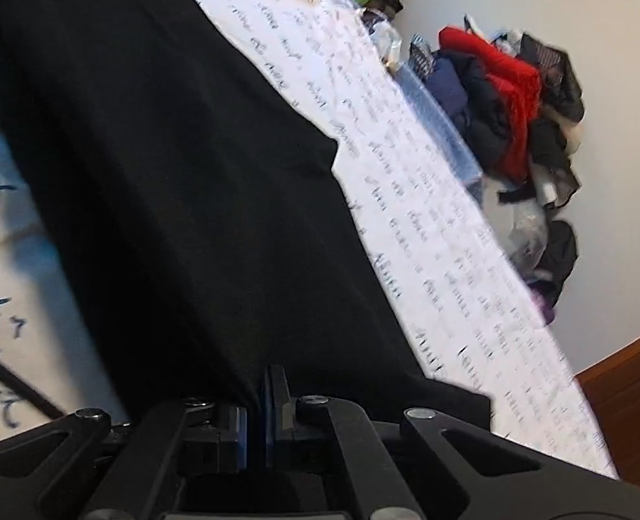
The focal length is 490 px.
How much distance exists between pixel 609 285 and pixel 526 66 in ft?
3.81

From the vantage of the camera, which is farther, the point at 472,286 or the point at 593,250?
the point at 593,250

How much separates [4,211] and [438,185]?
617 mm

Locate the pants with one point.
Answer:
(161, 140)

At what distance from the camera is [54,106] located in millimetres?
143

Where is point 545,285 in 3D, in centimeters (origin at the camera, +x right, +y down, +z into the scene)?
(105.6, 11.4, 210.2)

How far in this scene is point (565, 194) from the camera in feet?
7.01

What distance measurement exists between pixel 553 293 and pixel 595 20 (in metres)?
1.50

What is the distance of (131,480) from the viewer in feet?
0.21

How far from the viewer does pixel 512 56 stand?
184.7 centimetres

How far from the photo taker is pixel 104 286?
0.14 m

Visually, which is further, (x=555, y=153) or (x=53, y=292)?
(x=555, y=153)

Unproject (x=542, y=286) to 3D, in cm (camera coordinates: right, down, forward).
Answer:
(104.3, 11.7, 211.1)

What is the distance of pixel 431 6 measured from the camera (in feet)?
8.58

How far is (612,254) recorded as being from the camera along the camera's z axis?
215.9 centimetres

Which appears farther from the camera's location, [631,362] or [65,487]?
[631,362]

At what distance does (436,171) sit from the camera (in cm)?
72.4

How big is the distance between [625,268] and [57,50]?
2579 millimetres
